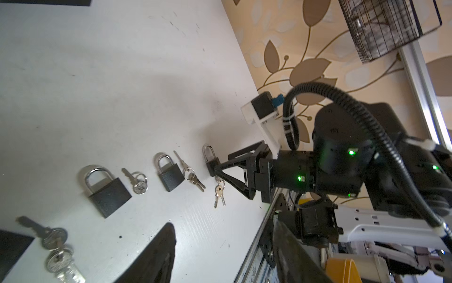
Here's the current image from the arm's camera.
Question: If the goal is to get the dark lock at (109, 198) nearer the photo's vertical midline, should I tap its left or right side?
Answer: left

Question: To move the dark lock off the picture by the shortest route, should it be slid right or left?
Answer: left

